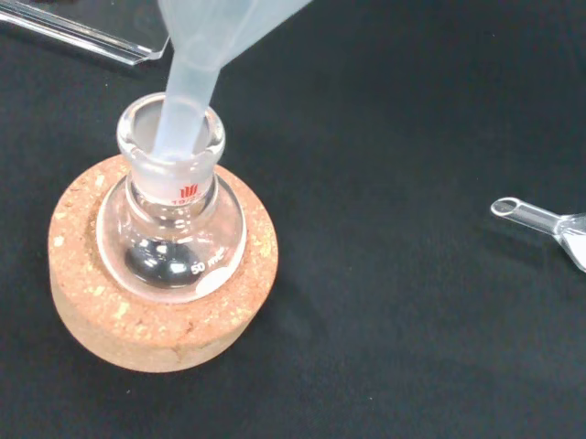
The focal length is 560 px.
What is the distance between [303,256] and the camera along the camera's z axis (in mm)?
245

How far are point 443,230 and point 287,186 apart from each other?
0.083m

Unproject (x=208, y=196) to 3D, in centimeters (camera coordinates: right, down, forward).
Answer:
(-2.7, -0.7, 17.2)

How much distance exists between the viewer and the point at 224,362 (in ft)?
0.682

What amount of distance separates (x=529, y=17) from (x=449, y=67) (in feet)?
0.406

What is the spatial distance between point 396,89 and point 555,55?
0.166 metres

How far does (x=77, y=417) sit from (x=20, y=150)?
10.9 cm

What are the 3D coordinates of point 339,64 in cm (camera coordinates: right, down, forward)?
(2.5, -9.0, 32.4)

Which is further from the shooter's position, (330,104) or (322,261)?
(330,104)

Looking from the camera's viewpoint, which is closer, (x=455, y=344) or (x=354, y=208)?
(x=455, y=344)

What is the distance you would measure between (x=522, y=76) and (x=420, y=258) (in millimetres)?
192

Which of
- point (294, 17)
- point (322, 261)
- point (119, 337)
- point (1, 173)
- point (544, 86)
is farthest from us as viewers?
point (544, 86)

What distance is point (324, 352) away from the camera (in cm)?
22.4

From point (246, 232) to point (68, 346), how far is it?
72mm

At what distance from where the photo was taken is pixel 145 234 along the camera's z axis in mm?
177

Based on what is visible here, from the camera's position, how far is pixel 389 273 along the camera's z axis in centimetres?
25.7

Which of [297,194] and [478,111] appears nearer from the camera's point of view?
[297,194]

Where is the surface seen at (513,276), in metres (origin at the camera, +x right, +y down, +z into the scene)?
(0.109, 0.028, 0.283)

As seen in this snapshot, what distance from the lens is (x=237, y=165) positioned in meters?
0.259

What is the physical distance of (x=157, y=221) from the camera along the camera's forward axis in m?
0.172

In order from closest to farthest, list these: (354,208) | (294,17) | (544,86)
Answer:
(354,208)
(294,17)
(544,86)

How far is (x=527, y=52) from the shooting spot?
0.405 meters

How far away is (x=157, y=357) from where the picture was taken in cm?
18.4
